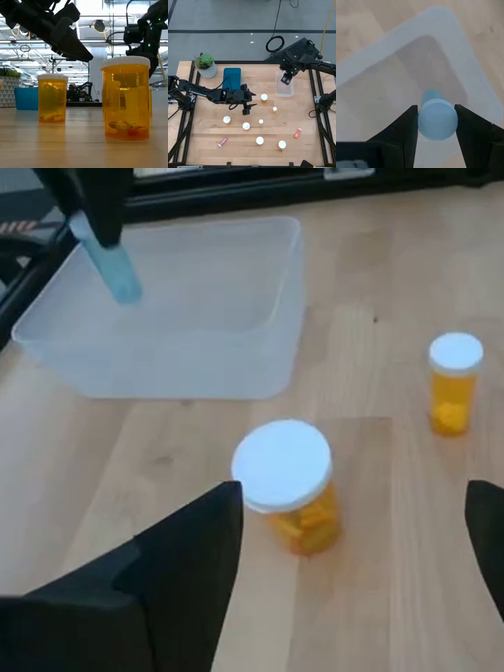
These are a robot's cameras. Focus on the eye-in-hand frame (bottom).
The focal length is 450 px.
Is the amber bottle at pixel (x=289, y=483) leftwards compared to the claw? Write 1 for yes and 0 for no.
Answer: 1
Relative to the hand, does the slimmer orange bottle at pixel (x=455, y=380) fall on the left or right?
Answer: Right!
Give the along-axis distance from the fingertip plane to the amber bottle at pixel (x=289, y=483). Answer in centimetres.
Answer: About 7.5 centimetres.
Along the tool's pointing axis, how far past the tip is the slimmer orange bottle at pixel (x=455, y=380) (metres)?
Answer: It's 0.128 metres.
